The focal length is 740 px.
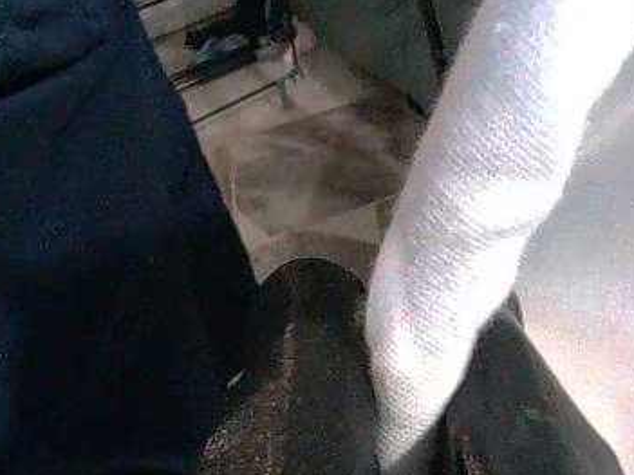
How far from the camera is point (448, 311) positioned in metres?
0.063

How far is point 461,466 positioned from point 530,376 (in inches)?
0.40

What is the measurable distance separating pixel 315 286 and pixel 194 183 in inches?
14.57

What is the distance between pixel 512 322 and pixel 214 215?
1.298 feet

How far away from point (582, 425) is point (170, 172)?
0.353 meters

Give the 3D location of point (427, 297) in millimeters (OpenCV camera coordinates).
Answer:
(10, 5, 64)

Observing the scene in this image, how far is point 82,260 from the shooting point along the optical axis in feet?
0.993

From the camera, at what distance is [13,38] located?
0.903 ft

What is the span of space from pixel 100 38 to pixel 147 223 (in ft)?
0.282

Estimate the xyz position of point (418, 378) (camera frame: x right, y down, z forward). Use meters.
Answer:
(0.009, 0.012, 0.063)

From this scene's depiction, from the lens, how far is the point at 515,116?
2.34 inches

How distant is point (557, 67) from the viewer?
0.058 metres

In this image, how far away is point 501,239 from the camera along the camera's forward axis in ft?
0.206

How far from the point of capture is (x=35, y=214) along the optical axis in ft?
0.920

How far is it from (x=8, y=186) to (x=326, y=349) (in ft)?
0.757

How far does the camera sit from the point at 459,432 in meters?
0.061

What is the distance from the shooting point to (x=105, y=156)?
0.328 m

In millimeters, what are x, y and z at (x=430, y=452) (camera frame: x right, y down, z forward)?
(10, 20, 65)
